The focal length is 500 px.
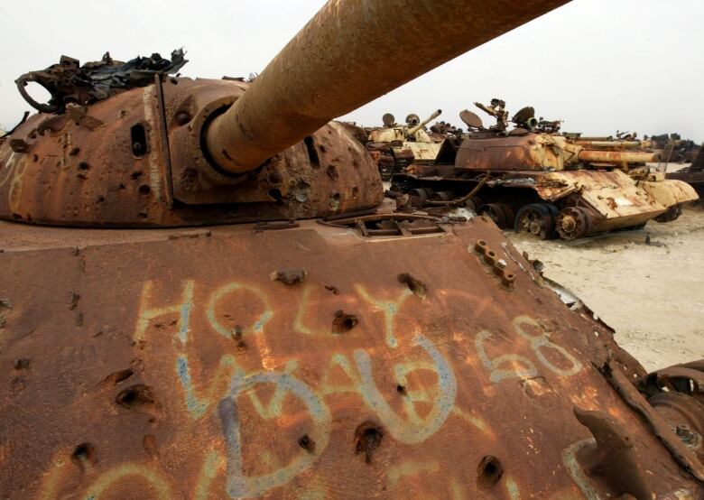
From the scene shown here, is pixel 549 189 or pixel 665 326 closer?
pixel 665 326

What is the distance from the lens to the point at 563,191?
36.5 ft

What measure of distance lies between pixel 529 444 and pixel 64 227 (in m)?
2.90

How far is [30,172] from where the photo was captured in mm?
3227

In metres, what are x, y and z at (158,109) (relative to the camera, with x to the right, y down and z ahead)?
(-1.21, -0.88, 3.12)

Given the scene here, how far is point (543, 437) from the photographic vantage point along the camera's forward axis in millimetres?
2240

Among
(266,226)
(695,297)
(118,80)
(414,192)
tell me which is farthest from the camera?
(414,192)

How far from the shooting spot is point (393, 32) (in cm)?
113

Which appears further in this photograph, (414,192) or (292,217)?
(414,192)

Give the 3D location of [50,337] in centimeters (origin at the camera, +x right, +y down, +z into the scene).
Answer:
(-126, 36, 208)

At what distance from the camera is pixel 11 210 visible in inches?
132

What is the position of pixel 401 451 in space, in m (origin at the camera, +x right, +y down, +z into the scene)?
(0.21, 0.85, 2.10)

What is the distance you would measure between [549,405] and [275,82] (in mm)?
1903

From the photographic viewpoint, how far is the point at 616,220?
1110 centimetres

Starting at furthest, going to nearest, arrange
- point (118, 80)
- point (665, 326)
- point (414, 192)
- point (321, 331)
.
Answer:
point (414, 192) → point (665, 326) → point (118, 80) → point (321, 331)

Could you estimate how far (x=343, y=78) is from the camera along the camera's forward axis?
137 cm

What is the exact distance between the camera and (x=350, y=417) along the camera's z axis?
2152 millimetres

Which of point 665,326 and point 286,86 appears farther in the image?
point 665,326

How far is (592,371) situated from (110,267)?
8.15 feet

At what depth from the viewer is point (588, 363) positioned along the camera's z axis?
104 inches

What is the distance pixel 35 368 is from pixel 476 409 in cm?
187

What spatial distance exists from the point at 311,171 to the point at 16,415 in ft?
7.01

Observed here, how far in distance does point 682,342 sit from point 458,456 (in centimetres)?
547
